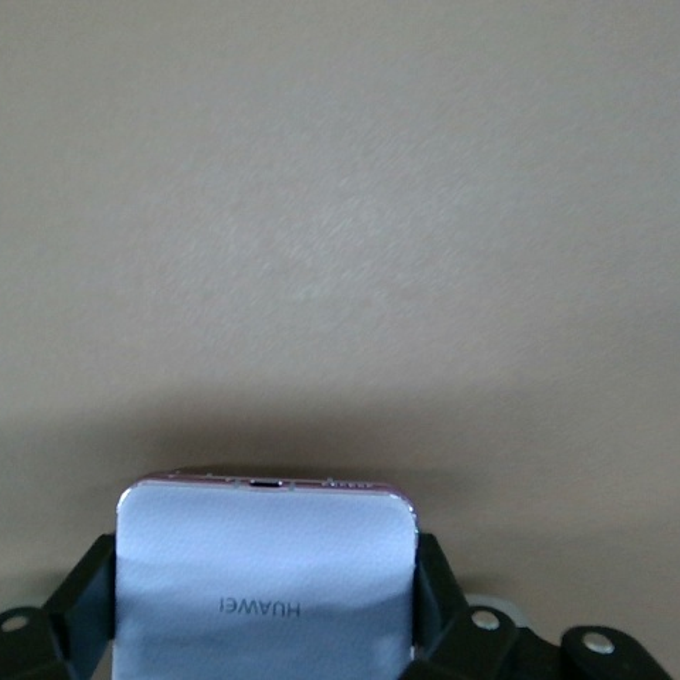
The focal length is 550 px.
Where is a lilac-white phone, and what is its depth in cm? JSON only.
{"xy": [250, 580], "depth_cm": 12.8}
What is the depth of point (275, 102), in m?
0.151
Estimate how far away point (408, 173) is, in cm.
15.2
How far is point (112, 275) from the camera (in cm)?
15.1
